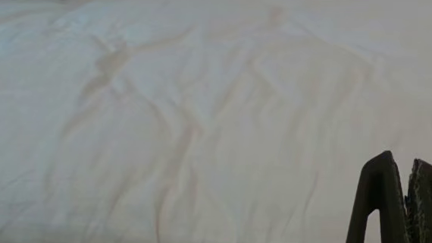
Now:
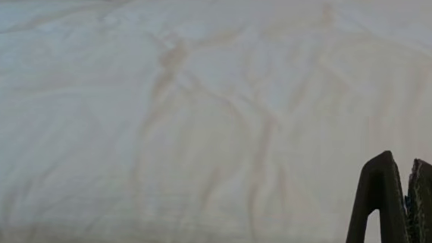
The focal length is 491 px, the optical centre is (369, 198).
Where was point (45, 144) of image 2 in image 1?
out of view
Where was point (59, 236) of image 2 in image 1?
out of view
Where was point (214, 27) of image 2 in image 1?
[158, 31]
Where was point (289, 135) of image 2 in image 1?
[206, 140]
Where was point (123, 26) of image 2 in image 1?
[70, 29]
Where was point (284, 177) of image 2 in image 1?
[195, 182]
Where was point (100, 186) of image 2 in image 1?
[14, 189]
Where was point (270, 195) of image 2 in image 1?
[179, 200]
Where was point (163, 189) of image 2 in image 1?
[75, 193]
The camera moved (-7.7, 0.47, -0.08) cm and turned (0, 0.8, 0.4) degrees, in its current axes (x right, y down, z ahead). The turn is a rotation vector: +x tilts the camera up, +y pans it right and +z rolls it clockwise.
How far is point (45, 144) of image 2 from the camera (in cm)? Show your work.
Same point in image 1: out of view, so can't triangulate
Estimated depth ≈ 42.7 cm
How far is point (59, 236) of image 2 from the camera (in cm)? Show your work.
Same point in image 1: out of view, so can't triangulate
Estimated depth ≈ 39.5 cm
